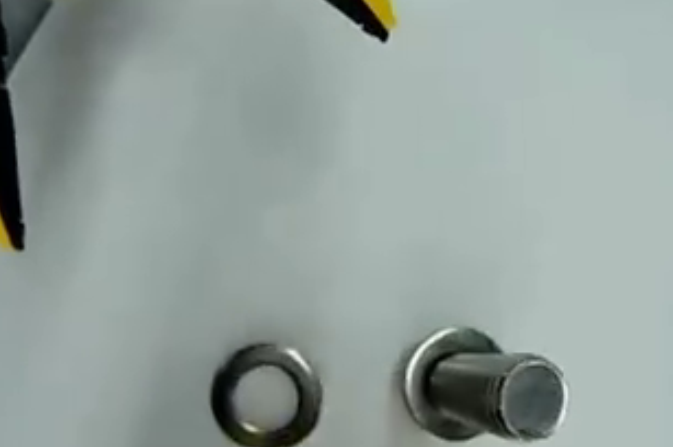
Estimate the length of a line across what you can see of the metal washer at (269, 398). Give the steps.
True size ≈ 3.6 cm
Endpoints: (211, 398), (321, 398)
Apparent size = 321 − 211 = 110 px
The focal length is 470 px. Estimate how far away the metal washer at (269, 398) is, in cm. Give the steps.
Distance from the camera = focal length × true size / apparent size = 470 × 3.6 / 110 = 15.4 cm
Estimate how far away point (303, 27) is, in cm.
17.1
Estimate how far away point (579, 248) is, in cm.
15.9
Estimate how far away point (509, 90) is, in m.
0.17
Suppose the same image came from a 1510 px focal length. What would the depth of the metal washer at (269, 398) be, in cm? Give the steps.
Distance from the camera = focal length × true size / apparent size = 1510 × 3.6 / 110 = 49.4 cm
